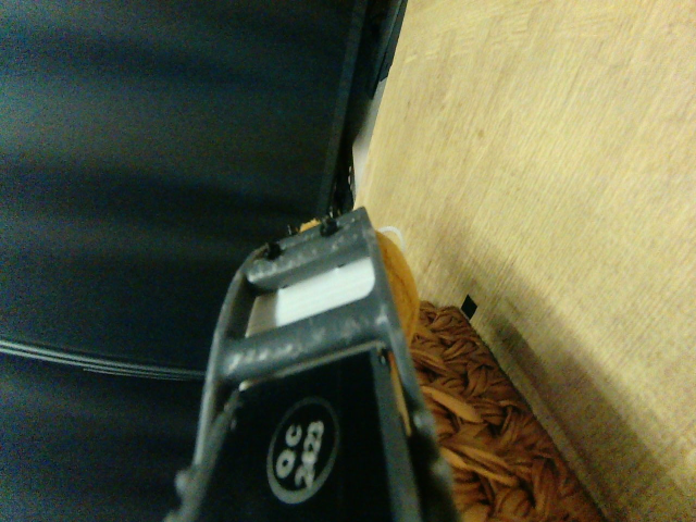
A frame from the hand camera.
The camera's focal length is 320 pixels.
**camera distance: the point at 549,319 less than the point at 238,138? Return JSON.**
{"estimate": true}

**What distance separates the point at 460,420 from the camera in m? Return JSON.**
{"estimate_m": 0.138}

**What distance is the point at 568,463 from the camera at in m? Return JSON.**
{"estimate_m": 0.140}

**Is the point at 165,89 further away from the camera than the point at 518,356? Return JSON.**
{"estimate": true}

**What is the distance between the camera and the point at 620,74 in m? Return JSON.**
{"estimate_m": 0.137}

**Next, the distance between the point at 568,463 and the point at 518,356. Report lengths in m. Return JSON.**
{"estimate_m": 0.051}

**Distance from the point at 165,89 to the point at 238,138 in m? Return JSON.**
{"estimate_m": 0.111}

